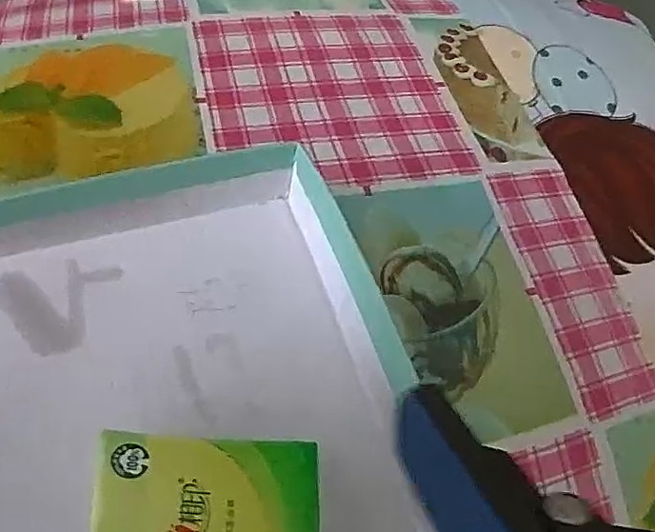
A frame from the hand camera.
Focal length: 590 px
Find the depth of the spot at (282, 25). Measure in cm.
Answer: 30.1
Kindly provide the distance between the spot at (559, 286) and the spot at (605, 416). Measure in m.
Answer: 0.059
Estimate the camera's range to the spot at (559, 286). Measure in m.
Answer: 0.240
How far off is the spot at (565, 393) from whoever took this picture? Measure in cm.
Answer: 21.3
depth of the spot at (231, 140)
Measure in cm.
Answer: 25.4
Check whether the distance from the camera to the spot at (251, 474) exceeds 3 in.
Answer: Yes.
